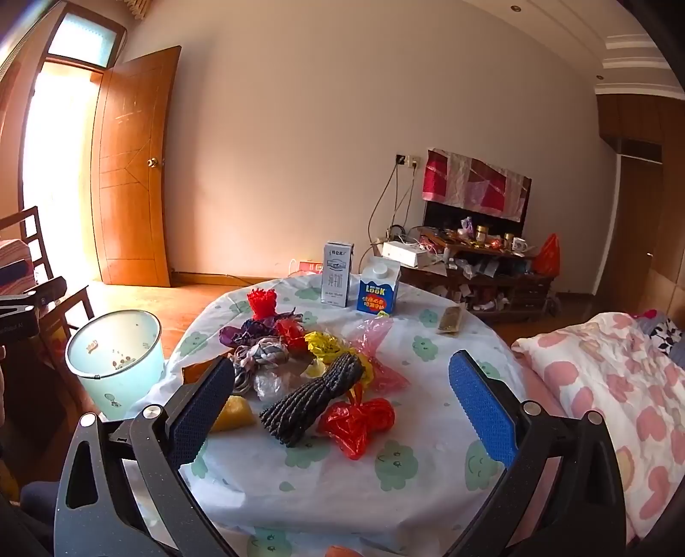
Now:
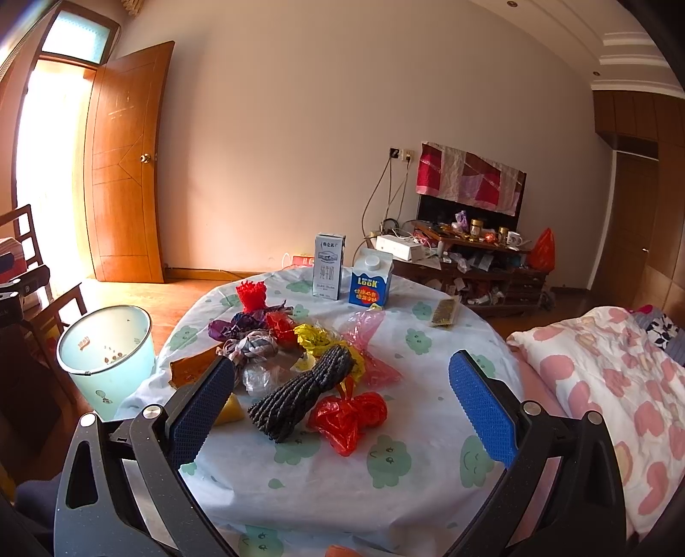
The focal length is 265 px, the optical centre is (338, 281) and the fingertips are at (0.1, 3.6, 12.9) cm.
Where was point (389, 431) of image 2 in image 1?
[396, 435]
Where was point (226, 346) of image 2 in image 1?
[237, 353]
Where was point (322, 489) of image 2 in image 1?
[331, 491]
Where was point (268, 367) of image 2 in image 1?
[279, 373]
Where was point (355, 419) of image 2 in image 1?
[365, 424]
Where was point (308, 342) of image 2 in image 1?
[318, 349]
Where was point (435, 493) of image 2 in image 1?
[441, 496]
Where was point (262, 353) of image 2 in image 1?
[273, 359]
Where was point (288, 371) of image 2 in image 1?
[298, 377]
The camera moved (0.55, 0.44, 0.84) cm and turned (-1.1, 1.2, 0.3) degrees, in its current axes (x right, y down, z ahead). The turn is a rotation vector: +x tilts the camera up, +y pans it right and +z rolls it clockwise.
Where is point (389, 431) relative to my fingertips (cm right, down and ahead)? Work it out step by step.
In image 1: (396, 435)
Lens distortion: too large to triangulate
Depth by eye: about 25.8 cm
Right of the camera: about 5.6 cm
Down from the camera: about 16.7 cm
From the fingertips = (right, down, depth) - fingertips = (5.6, 16.7, 25.8) - (0.1, 3.6, 12.9) = (5.5, 13.1, 12.9) cm
Between the fingers? no
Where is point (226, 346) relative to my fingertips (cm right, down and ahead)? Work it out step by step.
In image 1: (237, 353)
Lens distortion: small
Without the rotation = (237, 353) rotated by (1.1, -1.2, -0.3) degrees = (231, 349)
Parallax in x = 231 - 226 = 5 px, too small to triangulate
Depth by eye: about 30.9 cm
Right of the camera: about -14.4 cm
Down from the camera: about 8.4 cm
From the fingertips = (right, down, depth) - fingertips = (-14.4, 8.4, 30.9) - (0.1, 3.6, 12.9) = (-14.5, 4.8, 18.0) cm
Between the fingers? no
